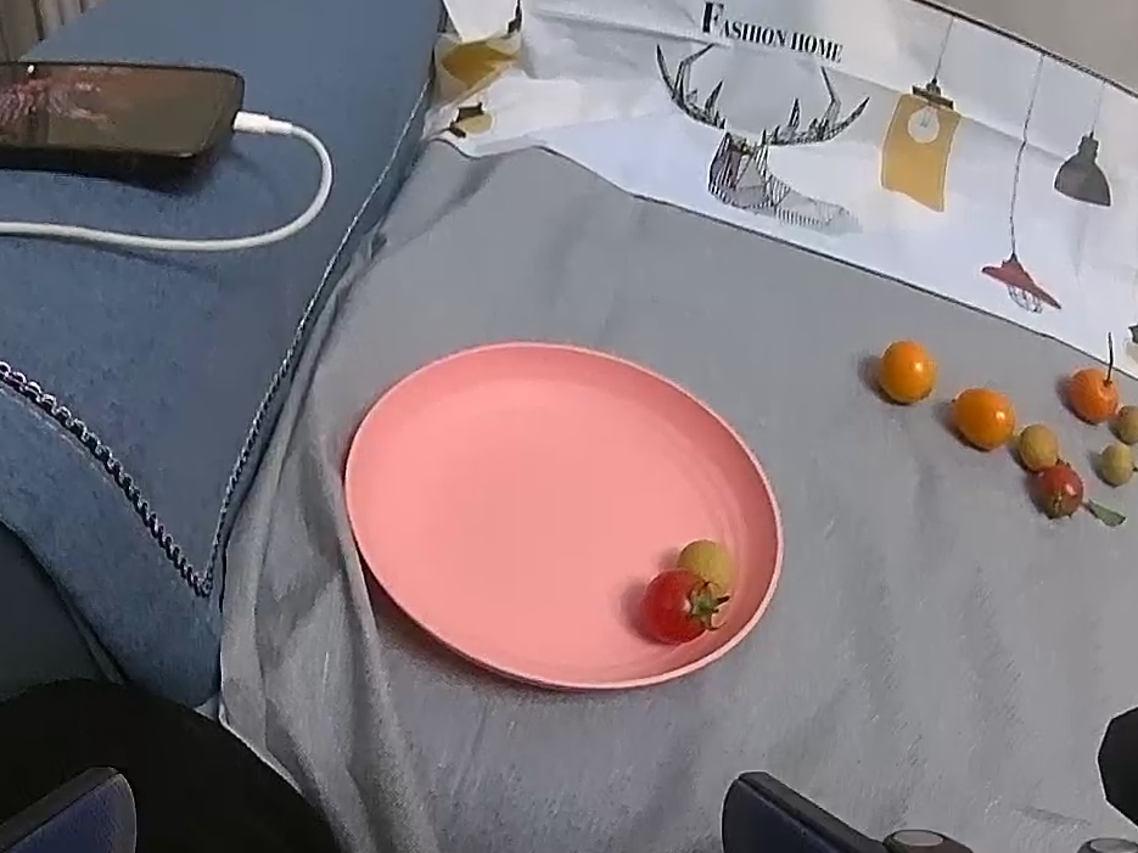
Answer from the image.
**Is the red fruit at (678, 606) more than 6.4 centimetres wide, edge to edge?**
No.

**What is the direct line distance between the pink plate at (516, 486) and the yellow-green fruit at (1037, 447)? (Unit: cm)**
34.3

**Tell me the width of the pink plate at (516, 486) in the real world. (Unit: cm)**
20.0

